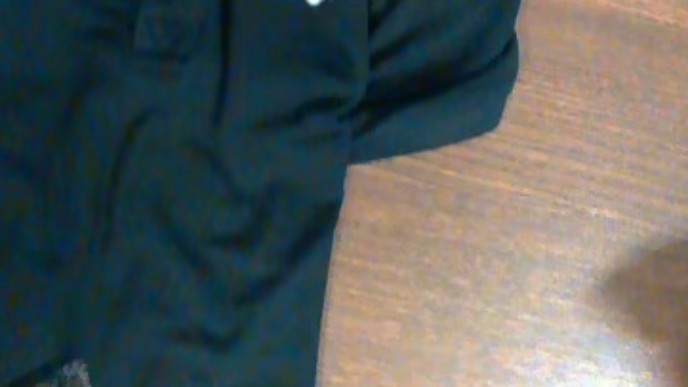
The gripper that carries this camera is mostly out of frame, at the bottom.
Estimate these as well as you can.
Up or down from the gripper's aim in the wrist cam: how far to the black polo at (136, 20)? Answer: Should be 0.9cm up.
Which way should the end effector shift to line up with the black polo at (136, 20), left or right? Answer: Pretty sure it's left.
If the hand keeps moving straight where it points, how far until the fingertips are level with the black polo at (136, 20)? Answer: Roughly 20.8cm ahead of the tips.
